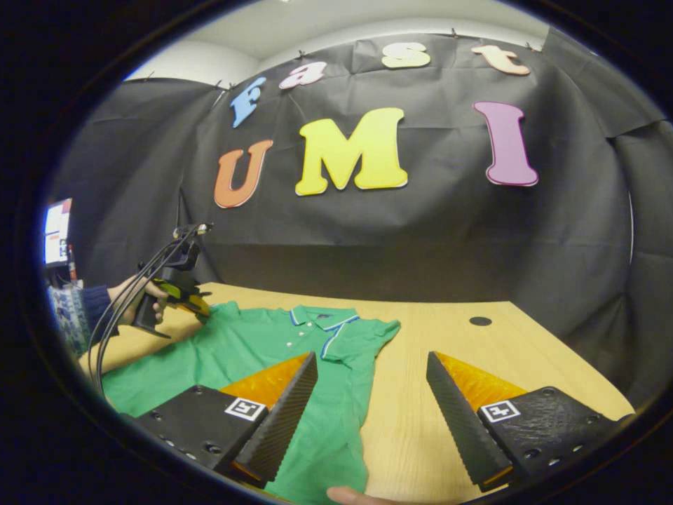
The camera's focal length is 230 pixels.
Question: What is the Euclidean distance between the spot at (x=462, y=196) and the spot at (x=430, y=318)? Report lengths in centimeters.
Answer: 35.1 cm

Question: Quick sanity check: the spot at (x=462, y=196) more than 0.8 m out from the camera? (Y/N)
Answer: N

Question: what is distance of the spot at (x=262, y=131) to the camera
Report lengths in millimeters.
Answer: 777 mm

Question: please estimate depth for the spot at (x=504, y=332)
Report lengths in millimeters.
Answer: 332 mm

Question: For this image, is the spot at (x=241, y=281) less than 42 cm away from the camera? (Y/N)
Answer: N

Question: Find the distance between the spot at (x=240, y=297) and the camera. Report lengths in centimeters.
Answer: 68.7 cm

